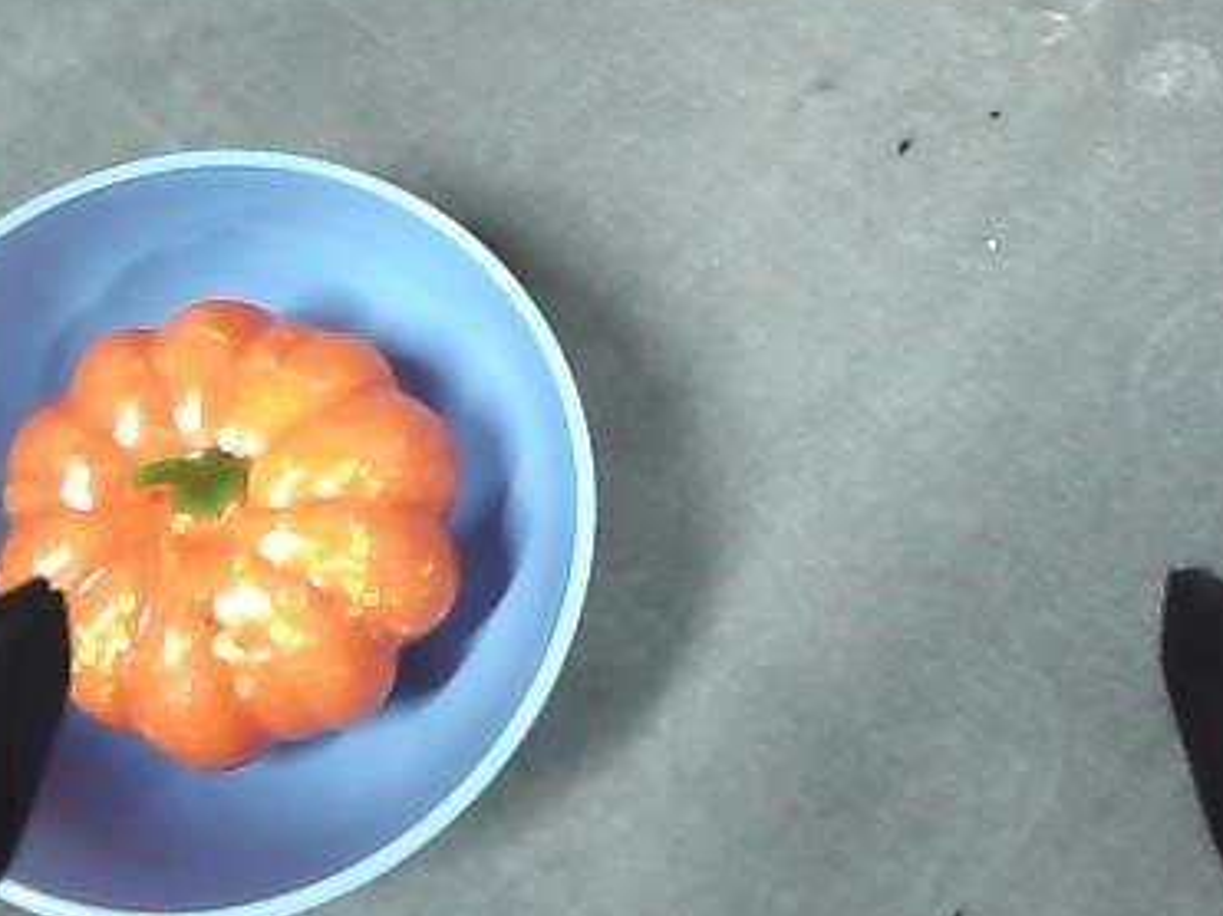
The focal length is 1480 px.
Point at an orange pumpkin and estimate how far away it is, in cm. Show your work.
Position in the image: (232, 499)
Endpoints: (79, 705), (381, 357)
Apparent size = √((381 - 79)² + (705 - 357)²) = 461 px
Actual size ≈ 7.8 cm
Distance from the camera = focal length · actual size / apparent size = 1480 · 7.8 / 461 = 25.0 cm
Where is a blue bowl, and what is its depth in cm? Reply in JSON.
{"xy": [143, 845], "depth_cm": 26.0}
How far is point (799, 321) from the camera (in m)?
0.329
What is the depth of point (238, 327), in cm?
26.9
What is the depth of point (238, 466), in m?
0.257
